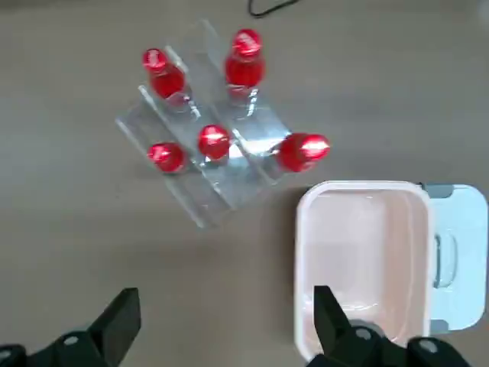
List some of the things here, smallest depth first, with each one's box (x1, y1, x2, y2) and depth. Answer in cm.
- red capped bottle: [277, 133, 331, 172]; 32.1 cm
- red capped bottle: [225, 29, 265, 99]; 33.6 cm
- red capped bottle: [198, 125, 231, 161]; 36.1 cm
- red capped bottle: [142, 48, 191, 109]; 40.2 cm
- red capped bottle: [147, 142, 186, 174]; 43.3 cm
- clear acrylic rack: [116, 21, 290, 228]; 63.6 cm
- white plastic container: [295, 181, 435, 360]; 64.5 cm
- light blue plastic lid: [423, 184, 487, 334]; 65.1 cm

